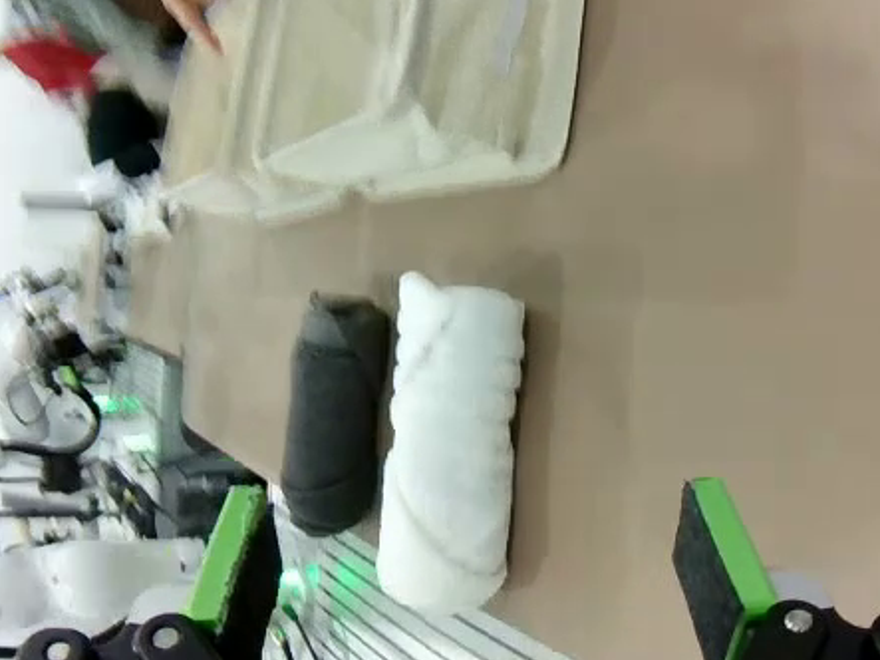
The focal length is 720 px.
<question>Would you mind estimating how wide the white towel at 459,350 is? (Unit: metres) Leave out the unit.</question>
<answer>0.074</answer>
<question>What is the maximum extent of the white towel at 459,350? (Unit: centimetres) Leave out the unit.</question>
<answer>20.8</answer>
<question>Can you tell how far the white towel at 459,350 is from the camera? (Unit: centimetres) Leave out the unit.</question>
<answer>43.9</answer>
